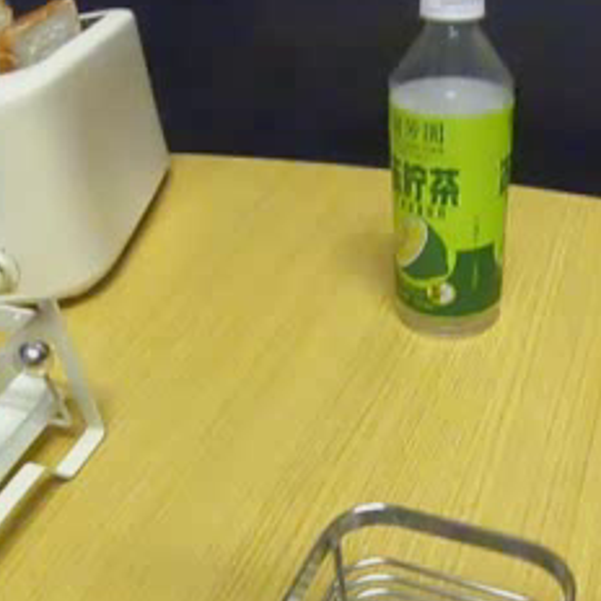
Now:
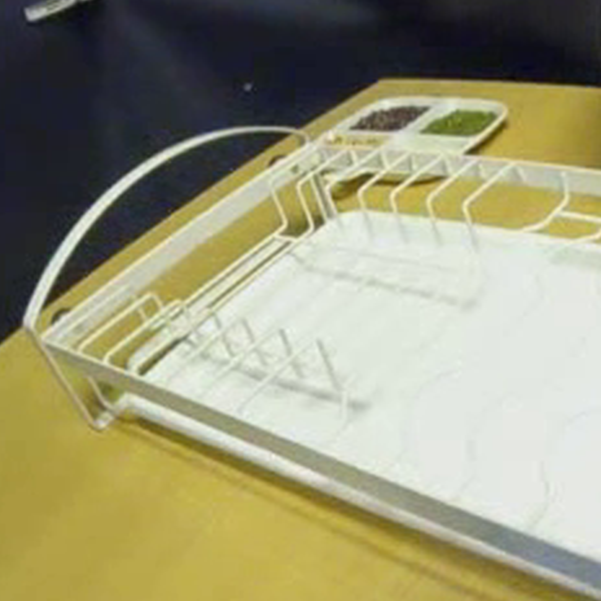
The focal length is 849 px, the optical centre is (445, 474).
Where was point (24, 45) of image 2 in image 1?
out of view
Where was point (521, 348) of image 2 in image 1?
out of view
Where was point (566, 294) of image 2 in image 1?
out of view
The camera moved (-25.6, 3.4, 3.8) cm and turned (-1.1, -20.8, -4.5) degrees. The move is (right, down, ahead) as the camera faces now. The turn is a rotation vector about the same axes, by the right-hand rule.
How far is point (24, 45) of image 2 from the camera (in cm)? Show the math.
Match in image 1: out of view, so can't triangulate
Depth by eye ≈ 75.7 cm
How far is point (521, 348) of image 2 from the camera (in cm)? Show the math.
Match in image 1: out of view, so can't triangulate
Depth by eye ≈ 44.5 cm
